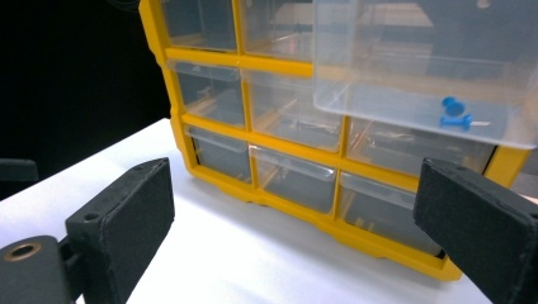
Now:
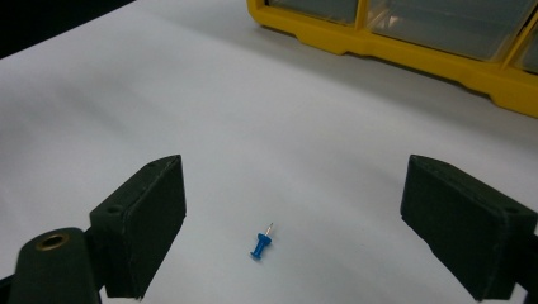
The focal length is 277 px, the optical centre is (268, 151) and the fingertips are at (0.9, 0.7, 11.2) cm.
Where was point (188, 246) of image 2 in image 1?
out of view
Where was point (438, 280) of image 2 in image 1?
out of view
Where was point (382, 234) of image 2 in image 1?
out of view
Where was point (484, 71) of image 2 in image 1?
[324, 222]
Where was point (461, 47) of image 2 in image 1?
[311, 205]
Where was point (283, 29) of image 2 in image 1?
[209, 182]
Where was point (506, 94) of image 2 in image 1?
[340, 236]
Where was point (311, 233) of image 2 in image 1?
out of view
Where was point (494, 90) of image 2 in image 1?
[333, 234]
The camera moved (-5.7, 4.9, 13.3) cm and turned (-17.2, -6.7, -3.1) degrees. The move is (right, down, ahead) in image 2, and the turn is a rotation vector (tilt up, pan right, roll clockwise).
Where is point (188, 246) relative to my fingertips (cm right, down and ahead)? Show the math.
In image 1: out of view, so can't triangulate
Depth ~ 16.7 cm
Right of the camera = (x - centre x) * depth / focal length = (188 - 268) * 16.7 / 277 = -4.8 cm
Down from the camera = (y - centre y) * depth / focal length = (246 - 151) * 16.7 / 277 = 5.7 cm
From the fingertips = (right, down, depth) - fingertips = (-4.8, 5.7, 16.7) - (0.9, 0.7, 11.2) = (-5.7, 5.0, 5.5) cm
Between the fingers? no
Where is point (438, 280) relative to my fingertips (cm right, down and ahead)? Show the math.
In image 1: out of view, so can't triangulate
Depth ~ 14.2 cm
Right of the camera = (x - centre x) * depth / focal length = (438 - 268) * 14.2 / 277 = 8.7 cm
Down from the camera = (y - centre y) * depth / focal length = (280 - 151) * 14.2 / 277 = 6.6 cm
From the fingertips = (right, down, depth) - fingertips = (8.7, 6.6, 14.2) - (0.9, 0.7, 11.2) = (7.8, 5.9, 3.0) cm
Between the fingers? no
